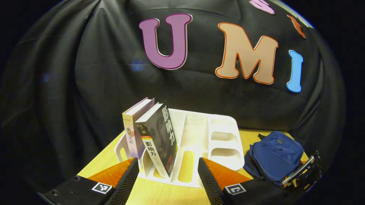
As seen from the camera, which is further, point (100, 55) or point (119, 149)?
point (100, 55)

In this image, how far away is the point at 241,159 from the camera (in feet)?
0.811

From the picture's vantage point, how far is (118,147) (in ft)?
0.860

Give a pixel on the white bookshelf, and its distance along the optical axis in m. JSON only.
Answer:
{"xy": [218, 141], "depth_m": 0.325}

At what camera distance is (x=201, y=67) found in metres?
0.483

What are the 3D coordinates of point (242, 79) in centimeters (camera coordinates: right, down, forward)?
(28.0, -12.7, 48.6)

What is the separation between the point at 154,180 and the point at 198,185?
14.5cm

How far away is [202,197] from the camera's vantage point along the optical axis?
23.8 centimetres

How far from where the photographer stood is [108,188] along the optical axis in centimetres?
5.0

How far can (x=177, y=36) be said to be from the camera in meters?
0.421

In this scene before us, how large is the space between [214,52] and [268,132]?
64.7cm

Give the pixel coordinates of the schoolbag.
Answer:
(276, 155)

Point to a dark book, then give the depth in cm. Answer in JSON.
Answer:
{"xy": [159, 141], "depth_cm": 27.9}

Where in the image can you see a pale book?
(135, 129)

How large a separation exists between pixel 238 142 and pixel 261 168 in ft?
0.587

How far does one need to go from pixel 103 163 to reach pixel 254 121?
769 millimetres

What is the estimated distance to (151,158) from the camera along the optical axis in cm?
26.5

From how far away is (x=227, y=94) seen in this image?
1.746 ft

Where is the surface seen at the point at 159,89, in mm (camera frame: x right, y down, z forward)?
(-109, -68, 549)

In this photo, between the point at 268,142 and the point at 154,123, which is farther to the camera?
the point at 268,142
